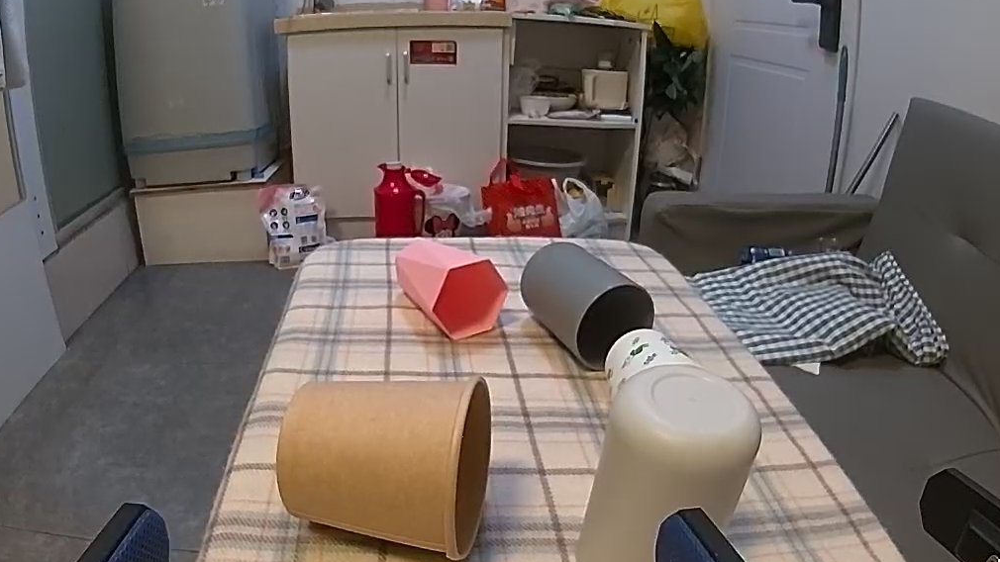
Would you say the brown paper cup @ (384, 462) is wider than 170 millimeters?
Nope.
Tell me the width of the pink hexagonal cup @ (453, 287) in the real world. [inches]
2.5 inches.
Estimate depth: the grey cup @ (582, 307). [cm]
42.1 centimeters.
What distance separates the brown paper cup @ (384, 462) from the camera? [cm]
26.3 centimeters.
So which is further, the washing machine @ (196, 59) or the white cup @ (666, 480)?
The washing machine.
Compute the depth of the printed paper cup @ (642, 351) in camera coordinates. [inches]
14.2 inches.
